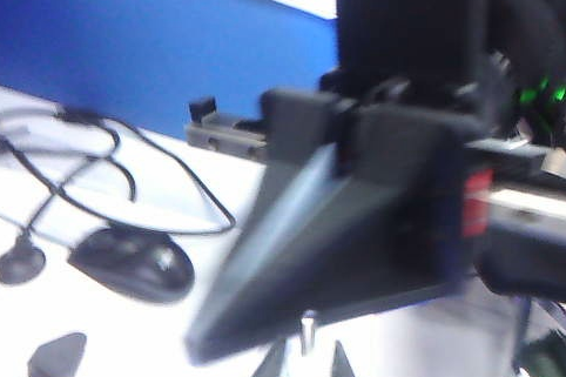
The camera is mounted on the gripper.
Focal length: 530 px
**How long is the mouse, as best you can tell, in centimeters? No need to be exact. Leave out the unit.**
10

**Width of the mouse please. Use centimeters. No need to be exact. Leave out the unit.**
6

